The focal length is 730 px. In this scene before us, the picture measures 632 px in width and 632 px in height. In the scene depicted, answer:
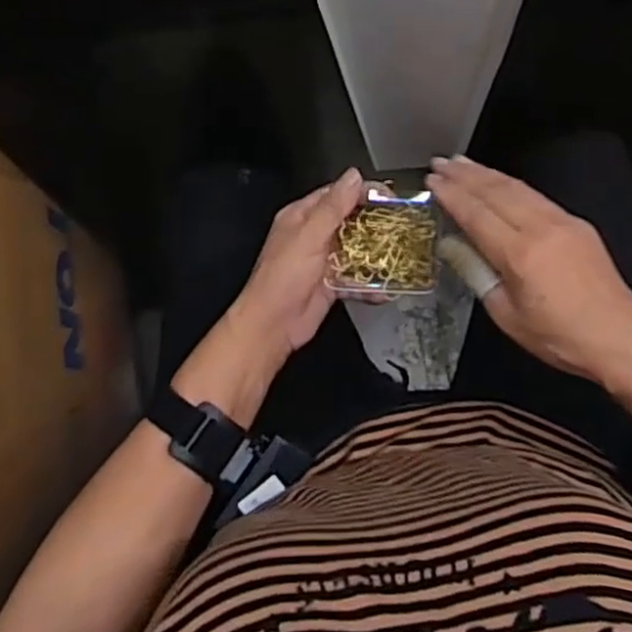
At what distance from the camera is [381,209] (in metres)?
0.497

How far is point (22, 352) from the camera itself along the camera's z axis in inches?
22.62

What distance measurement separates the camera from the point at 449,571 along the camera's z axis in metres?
0.316

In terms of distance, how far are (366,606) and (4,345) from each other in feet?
1.132

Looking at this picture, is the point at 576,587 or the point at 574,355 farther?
the point at 574,355

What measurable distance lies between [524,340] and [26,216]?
0.397 metres

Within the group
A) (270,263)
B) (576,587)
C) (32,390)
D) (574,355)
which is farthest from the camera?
(32,390)

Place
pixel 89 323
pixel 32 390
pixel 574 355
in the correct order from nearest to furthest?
pixel 574 355 → pixel 32 390 → pixel 89 323

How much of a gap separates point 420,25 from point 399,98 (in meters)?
0.052

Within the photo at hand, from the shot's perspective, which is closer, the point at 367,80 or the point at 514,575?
the point at 514,575

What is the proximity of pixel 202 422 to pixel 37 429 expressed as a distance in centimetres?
20.7

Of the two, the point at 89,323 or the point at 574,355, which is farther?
the point at 89,323

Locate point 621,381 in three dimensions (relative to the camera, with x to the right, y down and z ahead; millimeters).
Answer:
(166, 34, 395)

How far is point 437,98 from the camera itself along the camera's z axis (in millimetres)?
442

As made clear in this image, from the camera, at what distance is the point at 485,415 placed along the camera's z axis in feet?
1.642

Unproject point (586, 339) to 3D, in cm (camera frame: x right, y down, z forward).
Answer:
(14.6, 1.2, 39.1)

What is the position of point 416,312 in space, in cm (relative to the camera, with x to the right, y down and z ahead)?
(15.7, -0.9, 113.6)

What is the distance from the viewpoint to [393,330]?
44.14 inches

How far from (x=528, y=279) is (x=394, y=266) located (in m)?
0.129

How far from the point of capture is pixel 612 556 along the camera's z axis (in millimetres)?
314

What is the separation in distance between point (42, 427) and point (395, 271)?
311mm

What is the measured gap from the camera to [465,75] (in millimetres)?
429

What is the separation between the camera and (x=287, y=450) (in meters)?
0.481
